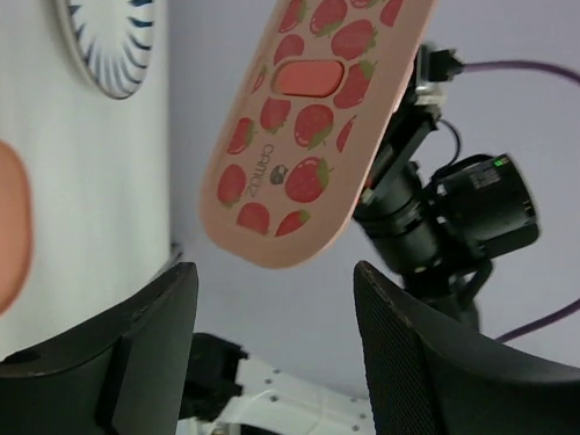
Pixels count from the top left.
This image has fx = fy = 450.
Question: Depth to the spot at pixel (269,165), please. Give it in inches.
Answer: 8.8 in

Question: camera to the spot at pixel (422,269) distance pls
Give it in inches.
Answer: 14.6 in

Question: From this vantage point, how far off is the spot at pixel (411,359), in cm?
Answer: 8.3 cm

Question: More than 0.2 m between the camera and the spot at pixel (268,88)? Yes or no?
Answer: Yes

